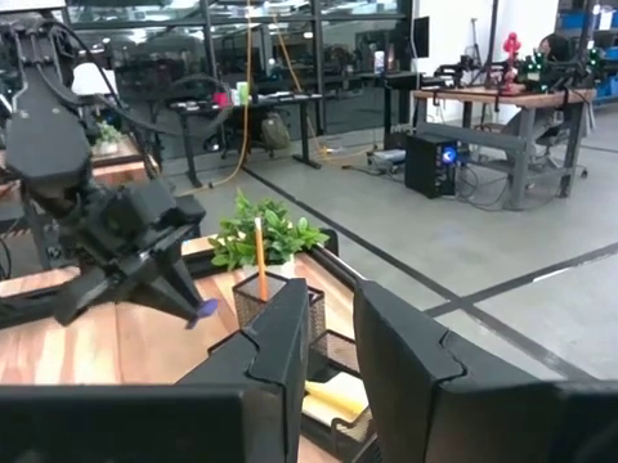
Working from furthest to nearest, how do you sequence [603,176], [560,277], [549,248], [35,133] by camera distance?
[603,176]
[549,248]
[560,277]
[35,133]

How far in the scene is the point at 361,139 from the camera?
530.0 cm

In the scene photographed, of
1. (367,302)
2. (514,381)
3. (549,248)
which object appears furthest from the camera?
(549,248)

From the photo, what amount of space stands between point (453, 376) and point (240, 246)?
55.0cm

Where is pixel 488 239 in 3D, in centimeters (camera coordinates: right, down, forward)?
(118.1, 5.4, 278.5)

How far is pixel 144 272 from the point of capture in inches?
15.60

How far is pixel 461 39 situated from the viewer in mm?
3962

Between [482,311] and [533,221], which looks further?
[533,221]

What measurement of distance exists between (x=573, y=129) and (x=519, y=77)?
567 mm

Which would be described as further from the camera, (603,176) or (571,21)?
(571,21)

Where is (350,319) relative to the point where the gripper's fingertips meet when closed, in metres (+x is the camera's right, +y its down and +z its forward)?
(0.052, 0.108, 0.491)

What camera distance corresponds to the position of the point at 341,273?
2.317 ft

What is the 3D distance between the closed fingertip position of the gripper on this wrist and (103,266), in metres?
0.330

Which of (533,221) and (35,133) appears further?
(533,221)

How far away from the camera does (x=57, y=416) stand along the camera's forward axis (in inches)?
1.29

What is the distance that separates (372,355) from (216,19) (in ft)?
16.348

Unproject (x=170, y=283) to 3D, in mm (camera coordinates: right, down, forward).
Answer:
(-142, 53, 427)

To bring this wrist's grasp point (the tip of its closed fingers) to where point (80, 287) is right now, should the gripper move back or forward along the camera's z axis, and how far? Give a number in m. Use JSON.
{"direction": "forward", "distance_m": 0.246}

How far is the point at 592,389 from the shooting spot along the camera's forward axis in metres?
0.037

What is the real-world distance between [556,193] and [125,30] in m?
4.329

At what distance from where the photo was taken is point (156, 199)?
15.67 inches

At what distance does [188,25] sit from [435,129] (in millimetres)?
2783

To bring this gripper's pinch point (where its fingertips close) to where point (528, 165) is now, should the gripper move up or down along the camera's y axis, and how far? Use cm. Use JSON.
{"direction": "up", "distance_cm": 50.6}

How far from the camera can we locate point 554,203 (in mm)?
3279

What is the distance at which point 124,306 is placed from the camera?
0.670 m

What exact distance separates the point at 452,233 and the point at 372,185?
1.222 meters

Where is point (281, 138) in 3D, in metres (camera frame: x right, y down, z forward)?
(-0.321, -1.071, 4.789)
